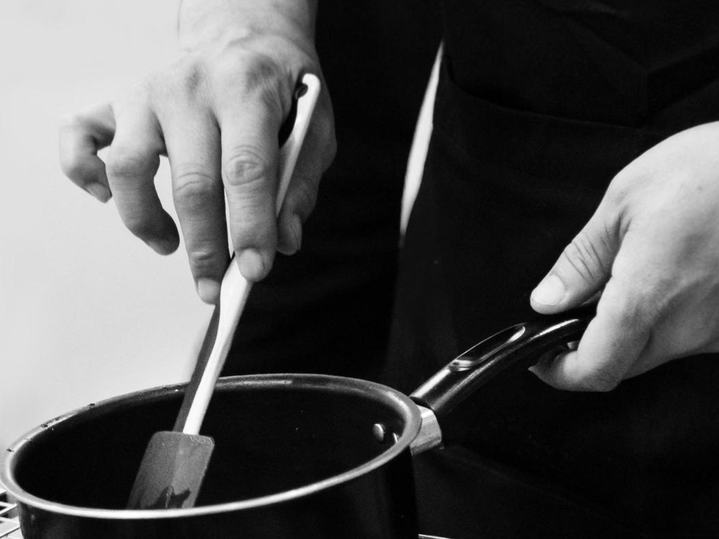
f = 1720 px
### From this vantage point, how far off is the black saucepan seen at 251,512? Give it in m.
0.609 meters.

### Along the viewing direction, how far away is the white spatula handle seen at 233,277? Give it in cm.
77.6 centimeters.

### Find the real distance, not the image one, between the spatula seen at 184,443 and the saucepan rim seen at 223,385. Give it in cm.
5.2 centimeters.

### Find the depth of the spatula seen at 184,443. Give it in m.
0.685 meters.

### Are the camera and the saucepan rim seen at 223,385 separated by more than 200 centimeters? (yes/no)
No.

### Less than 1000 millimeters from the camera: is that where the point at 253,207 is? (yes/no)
Yes.

